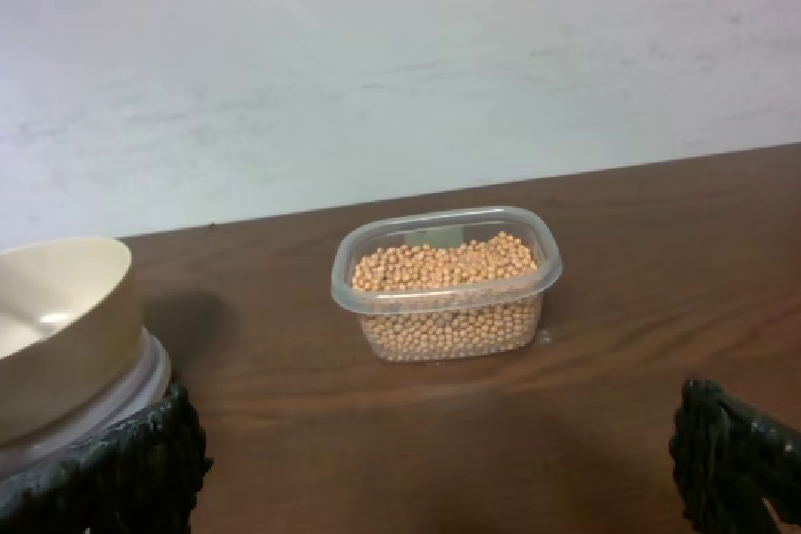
<question>how far left or right do the fingers have to go to be in line with the bowl located at (51, 306)
Report lengths in cm. Return JSON. Positive means right.</question>
<answer>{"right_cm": -29.9}</answer>
<question>What is the remaining forward travel for the fingers to reach the bowl located at (51, 306) in cm? Return JSON.</question>
<answer>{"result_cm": 25.2}</answer>
